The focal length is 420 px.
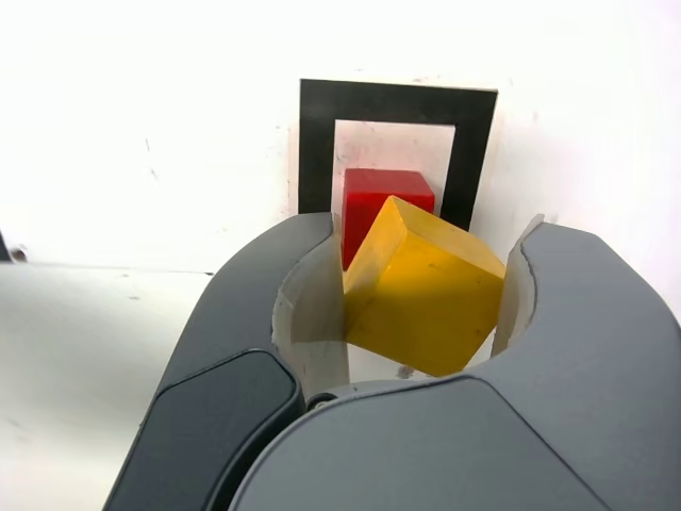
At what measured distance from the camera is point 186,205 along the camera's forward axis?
0.229 meters

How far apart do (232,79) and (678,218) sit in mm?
258

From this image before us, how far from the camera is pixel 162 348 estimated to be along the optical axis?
10.84 inches

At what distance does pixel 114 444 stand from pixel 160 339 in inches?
4.60

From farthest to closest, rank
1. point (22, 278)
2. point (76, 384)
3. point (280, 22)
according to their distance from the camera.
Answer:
point (76, 384), point (22, 278), point (280, 22)

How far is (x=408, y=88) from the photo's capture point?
203 millimetres

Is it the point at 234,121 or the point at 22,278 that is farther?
the point at 22,278

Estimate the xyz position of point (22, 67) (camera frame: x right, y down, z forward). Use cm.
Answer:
(-15.0, -9.0, 19.6)

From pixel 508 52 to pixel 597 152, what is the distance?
74 mm

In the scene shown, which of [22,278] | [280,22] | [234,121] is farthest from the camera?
[22,278]

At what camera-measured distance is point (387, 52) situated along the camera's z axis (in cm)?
19.5

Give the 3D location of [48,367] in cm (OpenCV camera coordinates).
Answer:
(-19.8, 7.7, 28.2)

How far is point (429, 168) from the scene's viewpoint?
0.727 feet

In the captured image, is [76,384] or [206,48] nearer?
[206,48]

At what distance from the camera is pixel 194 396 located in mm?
68

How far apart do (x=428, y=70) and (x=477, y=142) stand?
0.045 metres

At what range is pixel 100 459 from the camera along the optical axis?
326mm

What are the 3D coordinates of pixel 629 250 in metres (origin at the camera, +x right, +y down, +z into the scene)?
(0.175, -0.003, 0.246)

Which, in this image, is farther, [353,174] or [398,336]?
[353,174]

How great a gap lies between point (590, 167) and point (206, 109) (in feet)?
0.667

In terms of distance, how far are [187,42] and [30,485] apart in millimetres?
372

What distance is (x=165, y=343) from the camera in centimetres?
27.3

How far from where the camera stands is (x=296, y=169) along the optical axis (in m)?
0.221
